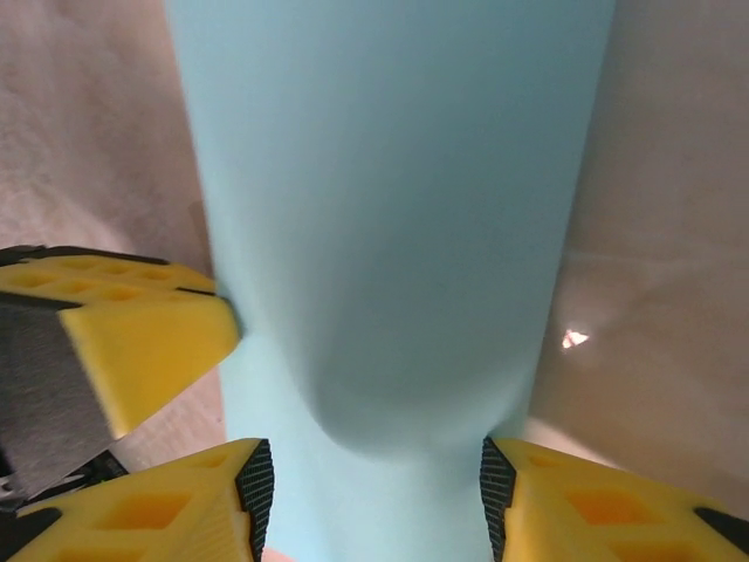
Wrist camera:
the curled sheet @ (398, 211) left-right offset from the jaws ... 0.5 centimeters right.
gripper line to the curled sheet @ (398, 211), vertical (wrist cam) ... 4.3 centimeters up.
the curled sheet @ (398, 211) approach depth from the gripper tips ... 2.9 centimeters.
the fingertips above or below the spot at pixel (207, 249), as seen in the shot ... Below.
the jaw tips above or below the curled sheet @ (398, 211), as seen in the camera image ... Below.
